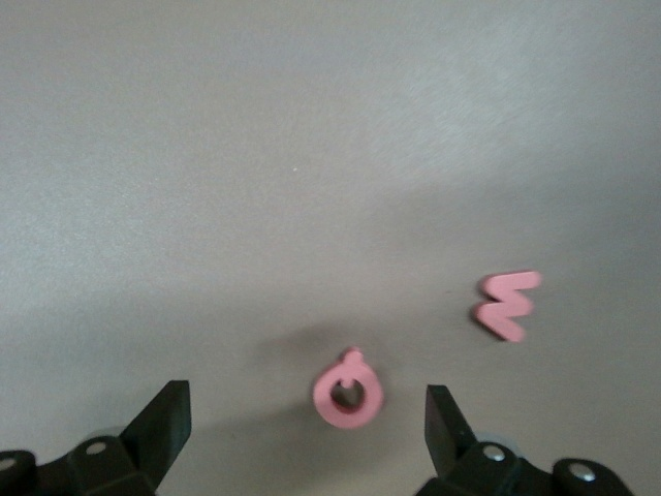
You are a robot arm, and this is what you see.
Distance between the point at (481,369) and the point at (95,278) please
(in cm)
~19.2 centimeters
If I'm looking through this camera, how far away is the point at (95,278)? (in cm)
~18.9 centimeters
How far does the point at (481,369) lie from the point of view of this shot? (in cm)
~19.8 centimeters
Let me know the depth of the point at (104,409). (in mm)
~194 millimeters
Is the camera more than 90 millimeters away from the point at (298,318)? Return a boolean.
true
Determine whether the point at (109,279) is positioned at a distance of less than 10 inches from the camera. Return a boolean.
true
